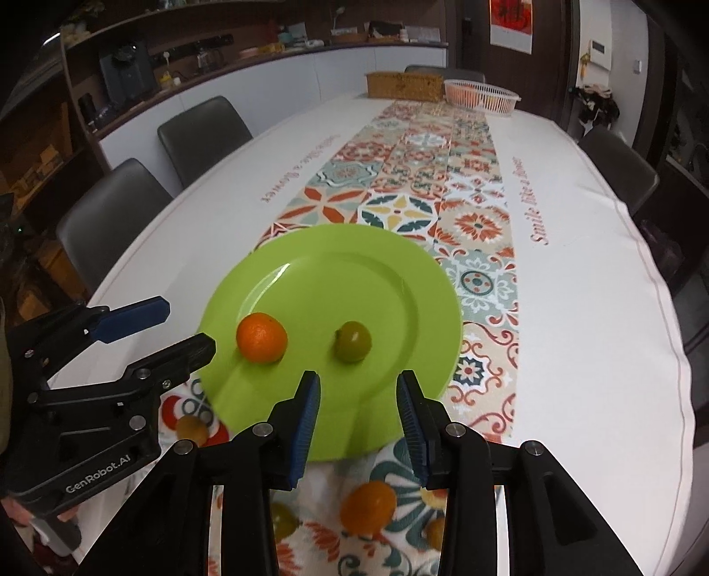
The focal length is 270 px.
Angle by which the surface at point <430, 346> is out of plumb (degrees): 74 deg
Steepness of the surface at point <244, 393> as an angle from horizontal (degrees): 21 deg
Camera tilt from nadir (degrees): 40 deg
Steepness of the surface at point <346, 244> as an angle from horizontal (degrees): 19 deg
